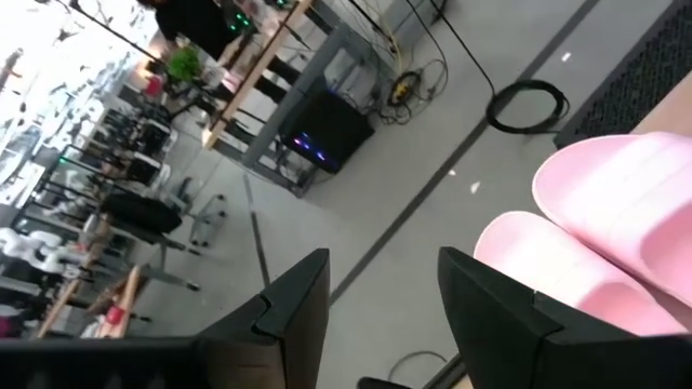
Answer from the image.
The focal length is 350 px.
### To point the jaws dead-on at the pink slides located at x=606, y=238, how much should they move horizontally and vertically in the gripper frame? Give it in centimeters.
16.1 right, then 4.9 down

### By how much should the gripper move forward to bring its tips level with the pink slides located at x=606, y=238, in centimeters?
11.2

